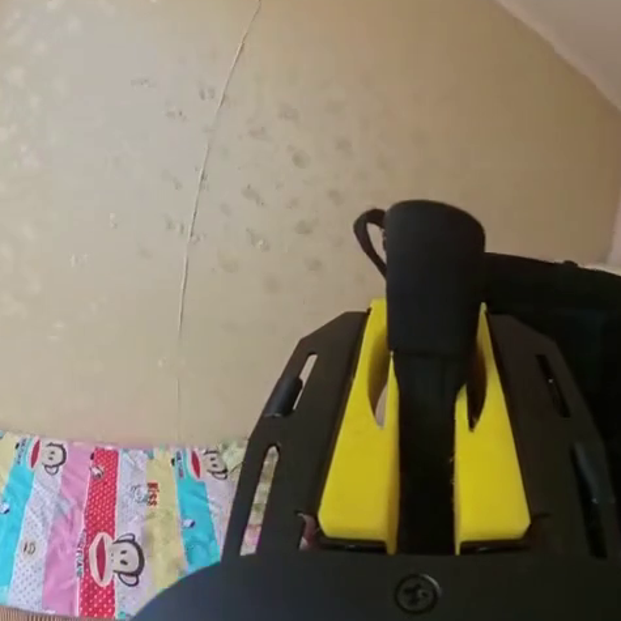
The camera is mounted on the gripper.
Report the point-to-point distance between the point at (195, 387) and the point at (181, 264). (in m) -> Around 0.57 m.
Now find how far the point at (548, 228) is from the point at (515, 122). (in m) -> 0.79 m or so.
The point at (216, 449) is it farther from camera than the point at (548, 228)? -> No.
How far away from the viewer does the point at (475, 158) sit? (in m) -> Estimated at 1.83 m.
From the camera, how far is the point at (195, 387)? (in m) -> Somewhere near 1.75 m.
Estimate the camera's range to the point at (181, 264). (in m) -> I'd say 1.60 m.
How far apart are the point at (475, 158) and the point at (483, 76) in real space, point to point? (in m) -> roughly 0.51 m
